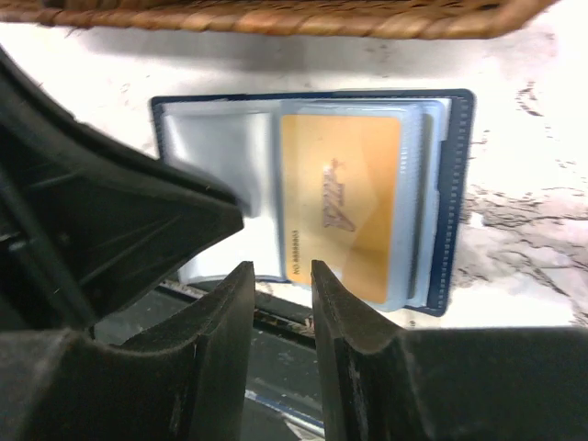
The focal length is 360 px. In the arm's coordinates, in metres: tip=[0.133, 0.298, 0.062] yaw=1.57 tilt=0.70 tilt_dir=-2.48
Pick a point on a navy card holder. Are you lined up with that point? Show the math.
Navy card holder: at (459, 184)
Spot straight below the gripper: (315, 241)
Error right in the picture ≈ 0.061 m
Error up in the picture ≈ 0.032 m
Picture right, in the arm's axes = (cos(yaw), sin(yaw)) = (cos(1.57), sin(1.57)) = (0.001, 1.000)
Picture up, in the arm's axes = (-sin(yaw), cos(yaw)) = (-1.000, 0.001)
Move = error right · picture right + error up · picture up = 0.061 · (0.001, 1.000) + 0.032 · (-1.000, 0.001) = (-0.032, 0.061) m
New position = tip + move = (0.133, 0.298) + (-0.032, 0.061) = (0.101, 0.359) m
Distance to move = √((-0.032)² + 0.061²) = 0.069 m
Lined up (within 0.02 m)? 0.069 ≥ 0.02, so no
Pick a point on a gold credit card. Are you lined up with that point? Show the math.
Gold credit card: at (340, 203)
Spot straight below the gripper: (315, 241)
Error right in the picture ≈ 0.013 m
Error up in the picture ≈ 0.021 m
Picture right, in the arm's axes = (cos(yaw), sin(yaw)) = (cos(1.57), sin(1.57)) = (0.001, 1.000)
Picture up, in the arm's axes = (-sin(yaw), cos(yaw)) = (-1.000, 0.001)
Move = error right · picture right + error up · picture up = 0.013 · (0.001, 1.000) + 0.021 · (-1.000, 0.001) = (-0.021, 0.013) m
New position = tip + move = (0.133, 0.298) + (-0.021, 0.013) = (0.112, 0.311) m
Distance to move = √((-0.021)² + 0.013²) = 0.025 m
Lined up (within 0.02 m)? 0.025 ≥ 0.02, so no
